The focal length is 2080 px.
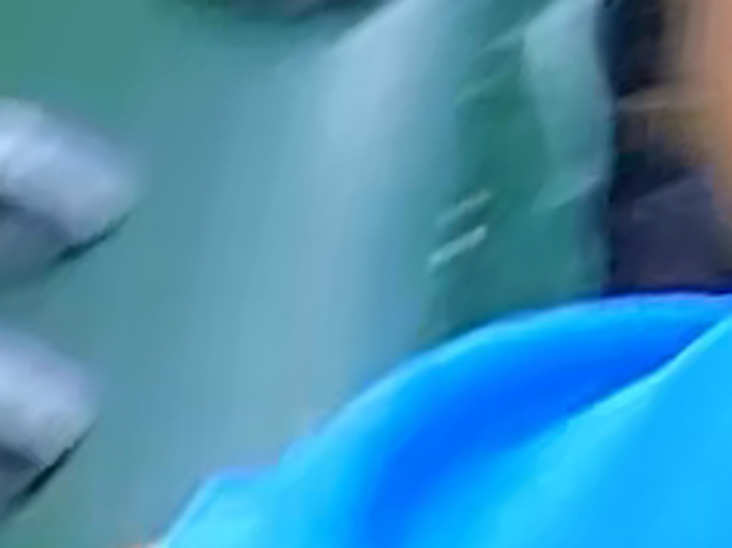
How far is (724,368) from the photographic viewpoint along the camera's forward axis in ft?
0.942

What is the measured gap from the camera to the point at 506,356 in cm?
30.9

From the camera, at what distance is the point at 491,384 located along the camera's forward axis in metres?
0.307

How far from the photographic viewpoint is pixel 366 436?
301 mm

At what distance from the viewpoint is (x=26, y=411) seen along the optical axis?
2.174 ft

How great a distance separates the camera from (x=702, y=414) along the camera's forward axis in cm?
28.3

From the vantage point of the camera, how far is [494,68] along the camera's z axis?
944 millimetres

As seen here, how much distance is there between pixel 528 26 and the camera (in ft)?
3.187

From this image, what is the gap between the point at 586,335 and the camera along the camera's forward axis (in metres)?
0.315
